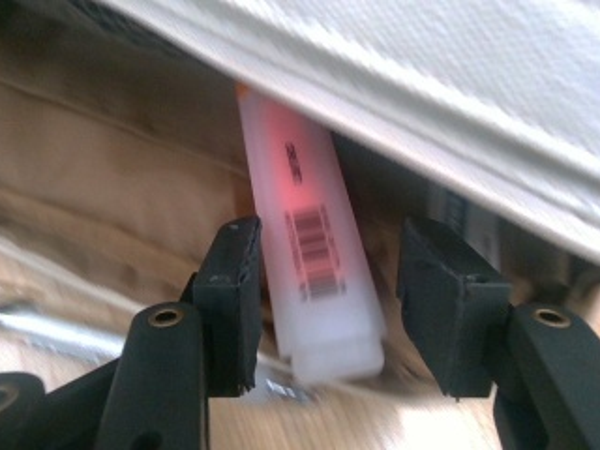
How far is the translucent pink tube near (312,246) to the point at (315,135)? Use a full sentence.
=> Taking depth into account, the translucent pink tube near (312,246) and the point at (315,135) are 39 millimeters apart.
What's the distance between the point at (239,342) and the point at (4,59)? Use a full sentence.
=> Between the point at (239,342) and the point at (4,59), the distance is 124 millimeters.
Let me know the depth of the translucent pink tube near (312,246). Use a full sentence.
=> In camera coordinates, the translucent pink tube near (312,246) has a depth of 89 millimeters.
